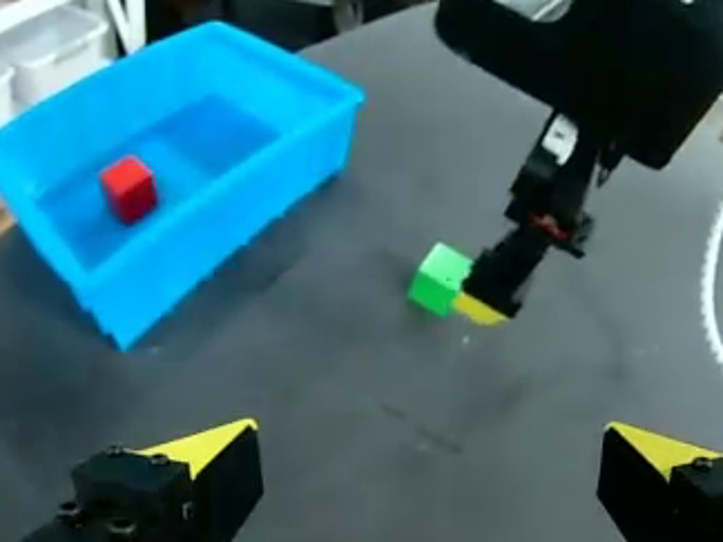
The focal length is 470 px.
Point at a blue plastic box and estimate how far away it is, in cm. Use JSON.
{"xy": [239, 128], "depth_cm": 35.8}
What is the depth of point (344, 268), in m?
0.30
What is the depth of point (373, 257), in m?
0.32
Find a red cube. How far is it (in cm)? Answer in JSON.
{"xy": [130, 188], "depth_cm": 25.3}
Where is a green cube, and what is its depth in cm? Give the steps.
Position in the image: (438, 279)
Edge pixels: (425, 308), (454, 251)
Apparent size = sqrt((454 - 425)**2 + (308 - 251)**2) = 64 px
Physical size ~ 4.1 cm
Depth = focal length * physical size / apparent size = 470 * 4.1 / 64 = 30.1 cm
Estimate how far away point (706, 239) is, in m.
0.46
